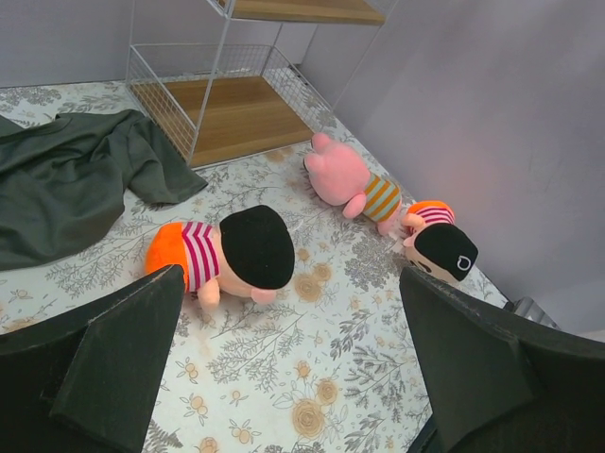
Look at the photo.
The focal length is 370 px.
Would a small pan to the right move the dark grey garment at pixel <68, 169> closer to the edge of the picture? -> yes
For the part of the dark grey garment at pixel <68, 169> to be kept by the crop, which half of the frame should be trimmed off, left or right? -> right
